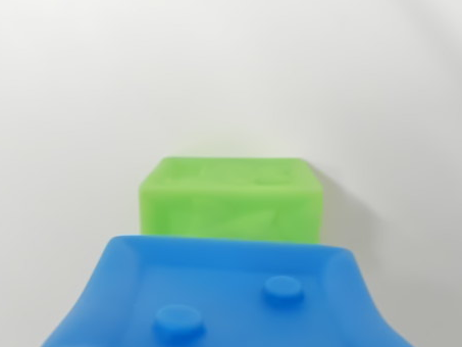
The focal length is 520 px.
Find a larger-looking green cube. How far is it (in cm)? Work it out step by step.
Location: (220, 198)
Opposite edges: (140, 199), (321, 200)
Size in pixels = sqrt((321 - 140)**2 + (200 - 199)**2) = 181 px
Actual size ~ 5.3 cm
Distance = focal length * actual size / size in pixels = 520 * 5.3 / 181 = 15.2 cm
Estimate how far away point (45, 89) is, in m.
0.189
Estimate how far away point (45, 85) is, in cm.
18.9
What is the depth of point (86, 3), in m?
0.181
